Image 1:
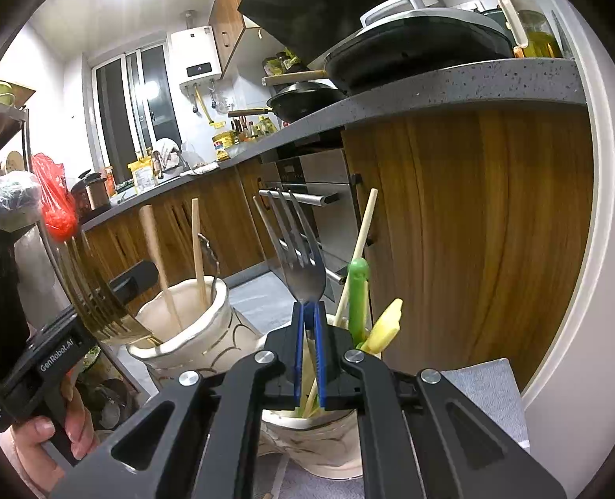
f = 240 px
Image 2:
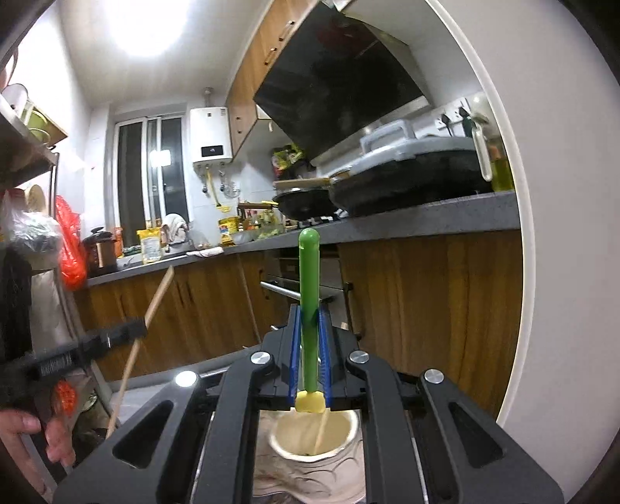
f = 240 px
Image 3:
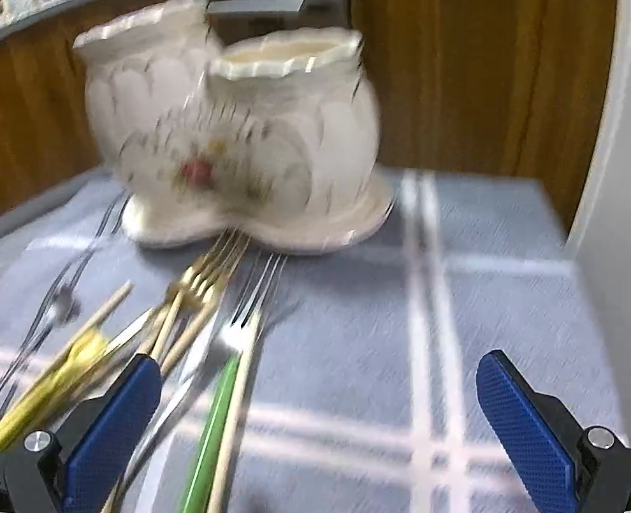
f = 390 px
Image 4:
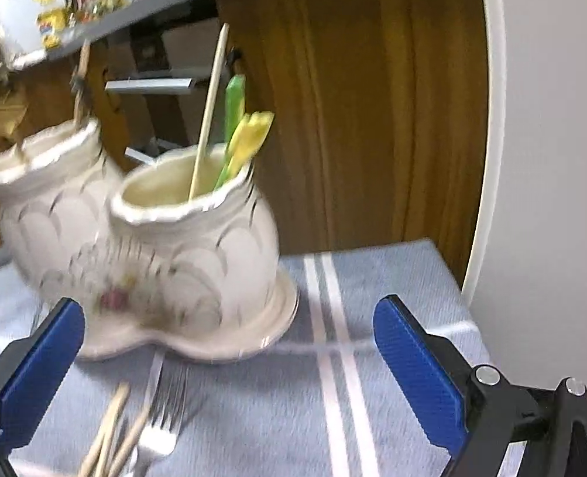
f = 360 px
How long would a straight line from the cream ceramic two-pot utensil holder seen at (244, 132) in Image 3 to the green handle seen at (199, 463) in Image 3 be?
0.155 m

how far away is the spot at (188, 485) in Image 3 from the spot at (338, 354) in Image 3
Close to 0.095 m.

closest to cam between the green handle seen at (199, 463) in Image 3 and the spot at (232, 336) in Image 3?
The green handle seen at (199, 463) in Image 3 is nearer.

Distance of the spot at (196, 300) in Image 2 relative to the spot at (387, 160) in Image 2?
Straight line: 1.390 m.

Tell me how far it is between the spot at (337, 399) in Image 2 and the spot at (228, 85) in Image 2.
It's about 2.527 m.

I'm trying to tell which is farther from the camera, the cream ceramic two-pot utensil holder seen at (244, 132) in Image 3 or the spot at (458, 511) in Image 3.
The cream ceramic two-pot utensil holder seen at (244, 132) in Image 3 is more distant.

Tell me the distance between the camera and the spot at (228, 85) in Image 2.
1.792 m or so.

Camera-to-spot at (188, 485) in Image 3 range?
Around 0.138 m.

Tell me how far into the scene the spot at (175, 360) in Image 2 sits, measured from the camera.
Around 1.292 m.

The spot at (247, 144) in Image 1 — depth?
Around 1.478 m.

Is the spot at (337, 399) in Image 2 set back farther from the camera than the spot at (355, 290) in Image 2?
nope

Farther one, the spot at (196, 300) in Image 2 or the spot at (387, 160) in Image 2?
The spot at (196, 300) in Image 2 sits farther back.

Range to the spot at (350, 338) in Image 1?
Estimated at 0.094 m.

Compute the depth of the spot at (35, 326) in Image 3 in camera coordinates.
It's roughly 0.215 m from the lens.

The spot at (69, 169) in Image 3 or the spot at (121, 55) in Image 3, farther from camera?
My answer is the spot at (69, 169) in Image 3.

